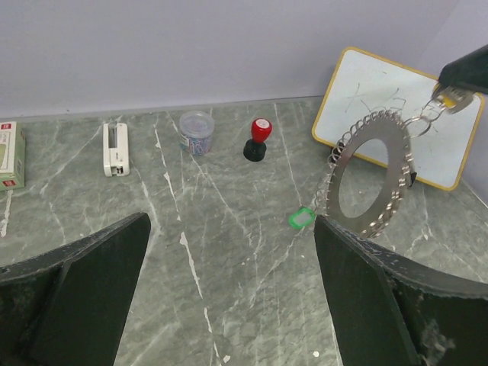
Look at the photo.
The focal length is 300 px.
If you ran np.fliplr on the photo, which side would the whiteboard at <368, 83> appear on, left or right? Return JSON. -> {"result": "left"}
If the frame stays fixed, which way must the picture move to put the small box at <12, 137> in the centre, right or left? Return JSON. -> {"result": "right"}
